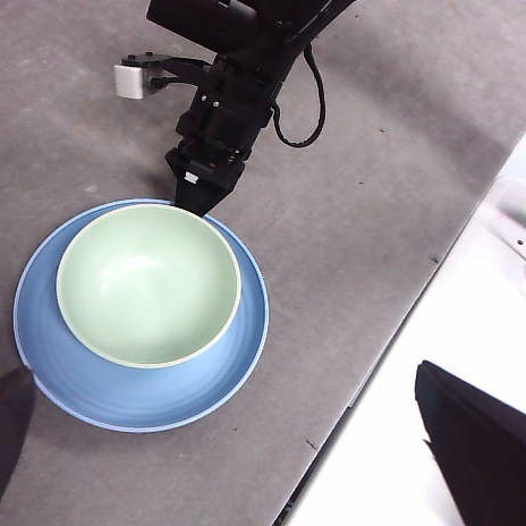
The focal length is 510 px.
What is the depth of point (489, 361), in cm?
46.1
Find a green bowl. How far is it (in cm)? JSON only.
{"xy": [149, 279], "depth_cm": 42.8}
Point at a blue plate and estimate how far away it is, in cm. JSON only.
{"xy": [107, 395], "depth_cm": 37.2}
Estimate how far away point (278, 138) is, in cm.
54.4
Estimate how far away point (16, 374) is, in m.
0.12
